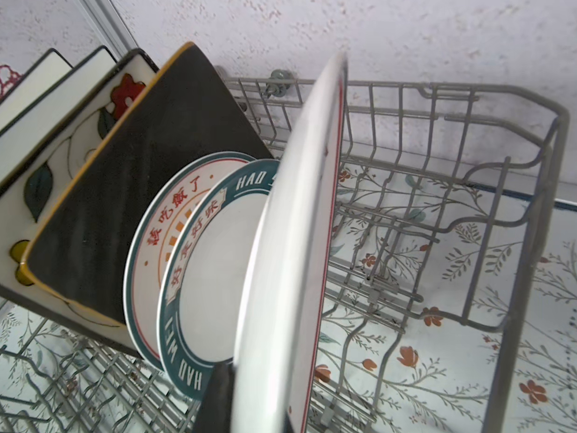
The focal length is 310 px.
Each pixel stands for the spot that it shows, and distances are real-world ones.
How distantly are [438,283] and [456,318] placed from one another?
31 mm

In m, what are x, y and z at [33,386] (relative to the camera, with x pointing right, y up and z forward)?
(-0.302, -0.188, 0.337)

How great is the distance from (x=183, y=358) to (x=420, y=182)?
11.61 inches

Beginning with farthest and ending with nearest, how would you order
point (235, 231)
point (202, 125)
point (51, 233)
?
point (202, 125) → point (235, 231) → point (51, 233)

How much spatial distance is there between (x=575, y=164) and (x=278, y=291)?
0.39 metres

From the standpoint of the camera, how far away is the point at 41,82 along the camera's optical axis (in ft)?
0.97

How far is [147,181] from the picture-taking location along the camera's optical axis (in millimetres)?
230

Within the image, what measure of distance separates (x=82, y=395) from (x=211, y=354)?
0.21m

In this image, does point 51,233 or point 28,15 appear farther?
point 28,15

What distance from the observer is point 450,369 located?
278mm

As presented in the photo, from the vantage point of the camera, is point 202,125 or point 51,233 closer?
point 51,233

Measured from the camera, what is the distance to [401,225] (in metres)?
0.35

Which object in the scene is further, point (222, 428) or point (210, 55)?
point (210, 55)

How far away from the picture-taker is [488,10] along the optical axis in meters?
0.28

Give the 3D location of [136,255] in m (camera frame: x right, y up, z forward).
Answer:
(-0.103, -0.025, 0.199)

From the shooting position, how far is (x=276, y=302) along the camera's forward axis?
0.07m

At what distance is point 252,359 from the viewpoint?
69 mm

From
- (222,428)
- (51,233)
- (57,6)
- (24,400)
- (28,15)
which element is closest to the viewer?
(222,428)

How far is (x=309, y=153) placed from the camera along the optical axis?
0.260 ft

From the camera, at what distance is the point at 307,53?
0.38 m

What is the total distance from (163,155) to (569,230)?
35.5cm

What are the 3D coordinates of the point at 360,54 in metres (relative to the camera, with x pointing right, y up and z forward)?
(0.076, 0.167, 0.354)

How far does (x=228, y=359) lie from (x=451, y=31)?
0.33 meters
